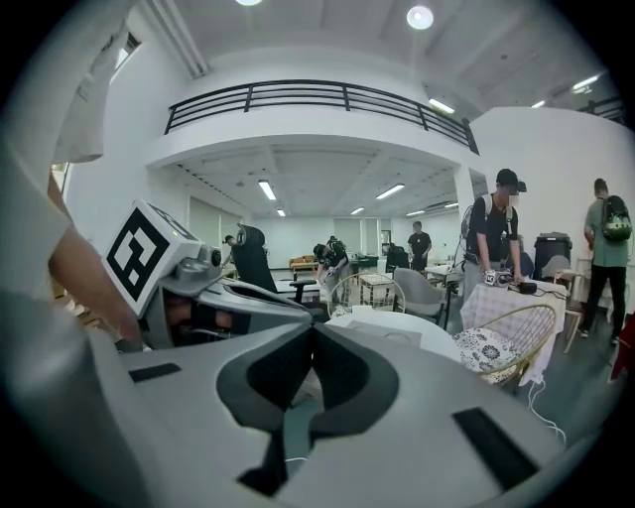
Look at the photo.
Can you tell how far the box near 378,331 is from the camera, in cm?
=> Around 42.0 centimetres
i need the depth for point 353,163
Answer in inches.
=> Around 108.4 inches
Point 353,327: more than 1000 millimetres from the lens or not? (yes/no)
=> No
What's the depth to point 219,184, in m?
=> Around 3.255 metres
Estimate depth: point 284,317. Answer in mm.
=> Around 118 millimetres
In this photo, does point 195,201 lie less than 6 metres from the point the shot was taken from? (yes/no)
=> Yes
